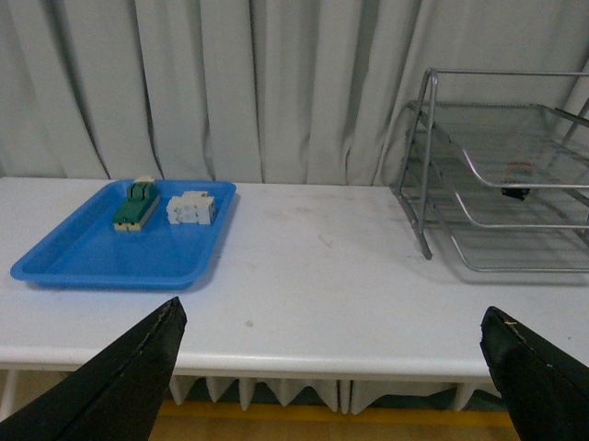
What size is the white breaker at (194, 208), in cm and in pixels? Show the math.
Physical span ≈ 8.2 cm
Edge pixels: (167, 208), (214, 208)
Apparent span = 214 - 167 = 47 px
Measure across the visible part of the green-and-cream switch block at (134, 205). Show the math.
Physical span ≈ 5.7 cm
Edge pixels: (124, 200), (151, 214)
Apparent span = √((151 - 124)² + (214 - 200)²) = 30 px
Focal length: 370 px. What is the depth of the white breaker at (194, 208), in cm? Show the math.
Distance from the camera = focal length × physical span / apparent span = 370 × 8.2 / 47 = 64.6 cm
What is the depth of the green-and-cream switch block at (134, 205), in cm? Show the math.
Distance from the camera = focal length × physical span / apparent span = 370 × 5.7 / 30 = 70.3 cm
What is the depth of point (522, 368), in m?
0.083
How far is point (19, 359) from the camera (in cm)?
40.6
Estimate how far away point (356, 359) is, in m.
0.409
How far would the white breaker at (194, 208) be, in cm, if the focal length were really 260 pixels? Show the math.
Distance from the camera = focal length × physical span / apparent span = 260 × 8.2 / 47 = 45.4 cm
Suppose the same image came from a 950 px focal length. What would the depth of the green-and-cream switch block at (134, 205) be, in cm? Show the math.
Distance from the camera = focal length × physical span / apparent span = 950 × 5.7 / 30 = 180.5 cm
